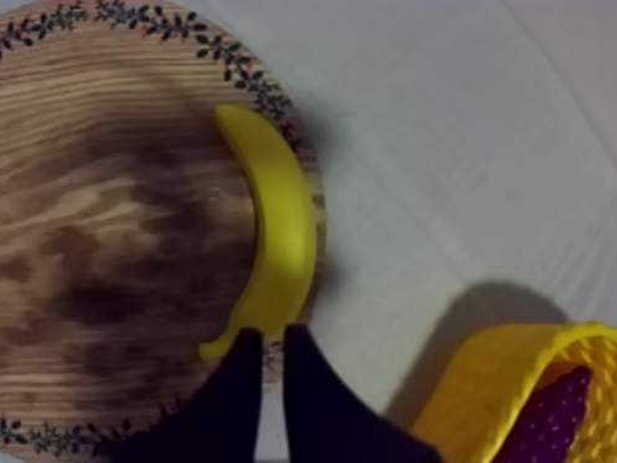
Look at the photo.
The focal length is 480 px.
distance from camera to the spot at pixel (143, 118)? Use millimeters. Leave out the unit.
274
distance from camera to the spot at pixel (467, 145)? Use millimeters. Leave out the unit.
333
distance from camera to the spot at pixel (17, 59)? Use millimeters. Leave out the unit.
250
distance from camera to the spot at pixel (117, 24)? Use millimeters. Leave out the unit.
267
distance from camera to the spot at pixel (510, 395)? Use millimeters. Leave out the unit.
217
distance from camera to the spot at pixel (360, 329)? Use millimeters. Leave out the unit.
305
